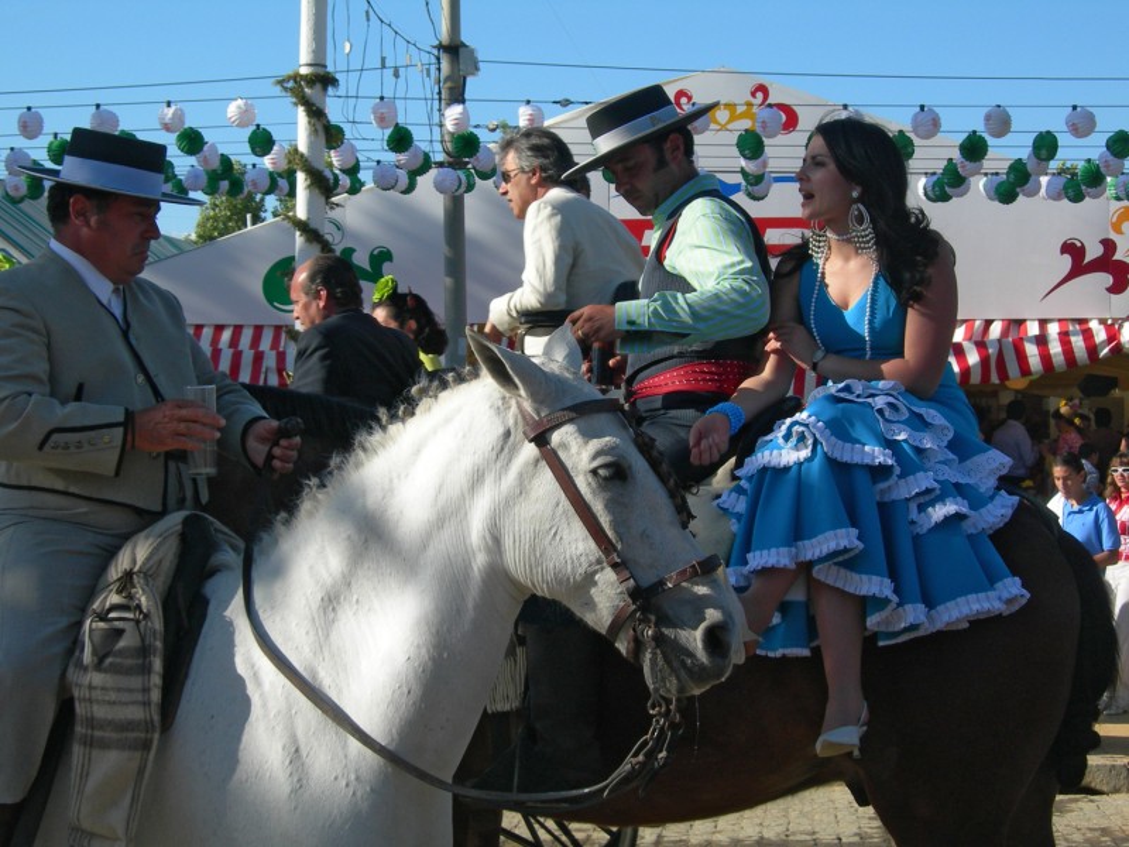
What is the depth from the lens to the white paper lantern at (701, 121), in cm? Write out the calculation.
Edge pixels: (692, 133), (710, 119)
True span across the line of sight ≈ 22.4 cm
Apparent span = √((710 − 692)² + (133 − 119)²) = 23 px
Focal length ≈ 1240 px
Distance = focal length × true span / apparent span = 1240 × 22.4 / 23 = 1207.7 cm
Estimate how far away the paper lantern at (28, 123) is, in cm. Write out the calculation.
Edge pixels: (29, 106), (29, 140)
True span across the line of sight ≈ 29.6 cm
Apparent span = 140 − 106 = 34 px
Distance = focal length × true span / apparent span = 1240 × 29.6 / 34 = 1079.5 cm
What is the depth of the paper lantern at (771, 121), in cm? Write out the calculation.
Edge pixels: (769, 104), (769, 139)
True span across the line of sight ≈ 31.0 cm
Apparent span = 139 − 104 = 35 px
Distance = focal length × true span / apparent span = 1240 × 31.0 / 35 = 1098.3 cm
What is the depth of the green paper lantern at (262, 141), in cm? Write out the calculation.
Edge pixels: (259, 125), (259, 157)
True span across the line of sight ≈ 26.9 cm
Apparent span = 157 − 125 = 32 px
Distance = focal length × true span / apparent span = 1240 × 26.9 / 32 = 1042.4 cm
